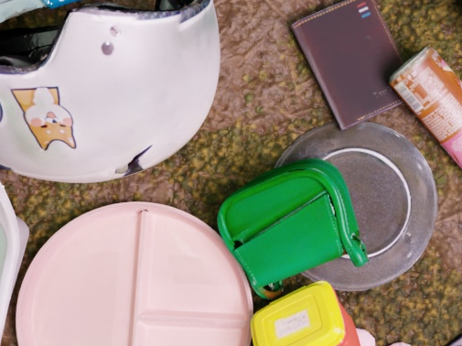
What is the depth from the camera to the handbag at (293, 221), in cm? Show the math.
Edge pixels: (225, 244), (350, 197)
Real size across the line of sight: about 13.1 cm
Size in the image = sqrt((350 - 225)^2 + (244 - 197)^2) = 134 px
Focal length: about 840 px
Distance from the camera = focal length * real size / size in the image = 840 * 13.1 / 134 = 82.1 cm
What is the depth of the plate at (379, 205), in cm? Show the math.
Edge pixels: (356, 123), (356, 291)
Real size across the line of sight: about 17.3 cm
Size in the image = 291 - 123 = 168 px
Distance from the camera = focal length * real size / size in the image = 840 * 17.3 / 168 = 86.5 cm
